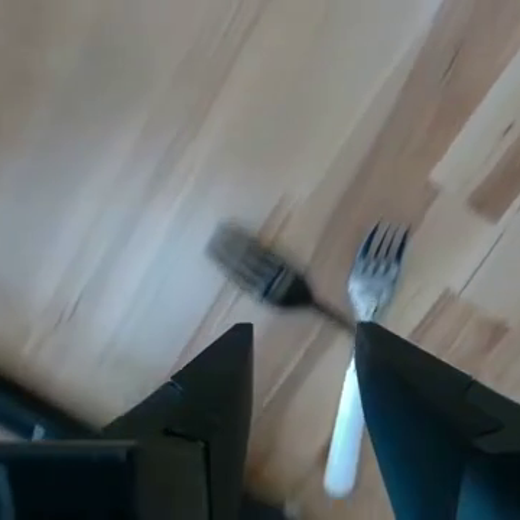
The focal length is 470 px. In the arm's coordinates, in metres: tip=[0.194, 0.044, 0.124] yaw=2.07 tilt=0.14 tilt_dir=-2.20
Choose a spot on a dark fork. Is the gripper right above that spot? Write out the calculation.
Dark fork: pixel (257, 267)
Where the gripper would land: (302, 241)
Gap right in the image ≈ -0.023 m
Gap up in the image ≈ -0.015 m
Image right, in the arm's axes = (cos(yaw), sin(yaw)) = (cos(2.07), sin(2.07)) = (-0.479, 0.878)
Image up, in the arm's axes = (-sin(yaw), cos(yaw)) = (-0.878, -0.479)
Move = gap right × image right + gap up × image up = -0.023 × (-0.479, 0.878) + (-0.015) × (-0.878, -0.479) = (0.024, -0.013) m
Target = tip + move = (0.194, 0.044) + (0.024, -0.013) = (0.218, 0.031) m
Distance to move = √(0.024² + (-0.013)²) = 0.027 m
Lined up (within 0.02 m)? 0.027 ≥ 0.02, so no
